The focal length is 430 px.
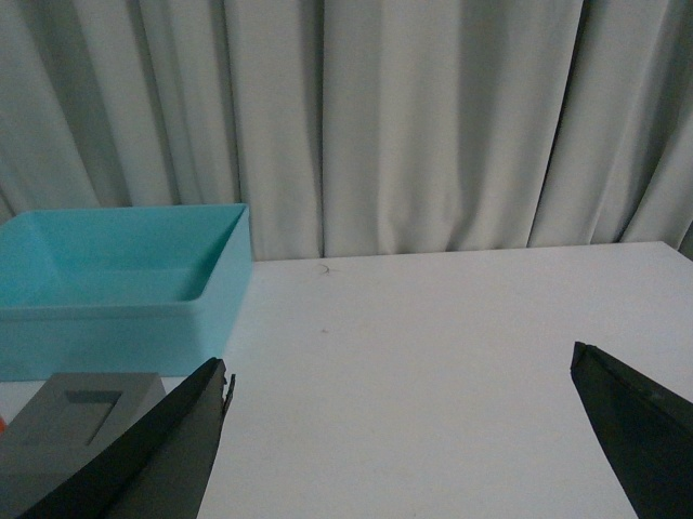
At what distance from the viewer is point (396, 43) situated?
49.1cm

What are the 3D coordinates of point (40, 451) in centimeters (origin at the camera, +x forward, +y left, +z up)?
(29.4, 21.1, -12.9)

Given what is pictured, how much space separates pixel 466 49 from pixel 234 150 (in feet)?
1.040

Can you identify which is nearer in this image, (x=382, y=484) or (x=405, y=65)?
(x=382, y=484)

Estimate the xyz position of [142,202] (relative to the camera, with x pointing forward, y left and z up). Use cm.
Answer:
(59.3, 28.3, 8.5)

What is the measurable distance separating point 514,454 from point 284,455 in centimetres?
19.9

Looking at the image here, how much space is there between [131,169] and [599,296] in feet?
2.085

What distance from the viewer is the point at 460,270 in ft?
2.040

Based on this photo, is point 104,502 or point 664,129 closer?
point 104,502

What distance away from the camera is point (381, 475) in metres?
0.356

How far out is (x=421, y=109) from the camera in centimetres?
54.6

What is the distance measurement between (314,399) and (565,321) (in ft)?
1.042

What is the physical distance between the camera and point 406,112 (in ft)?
1.788

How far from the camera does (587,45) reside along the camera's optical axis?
1.637ft

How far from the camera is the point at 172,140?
1.811 feet

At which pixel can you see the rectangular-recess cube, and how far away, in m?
(77, 426), 0.316 m

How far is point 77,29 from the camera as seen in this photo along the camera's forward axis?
484 millimetres

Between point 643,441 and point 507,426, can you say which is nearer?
point 643,441
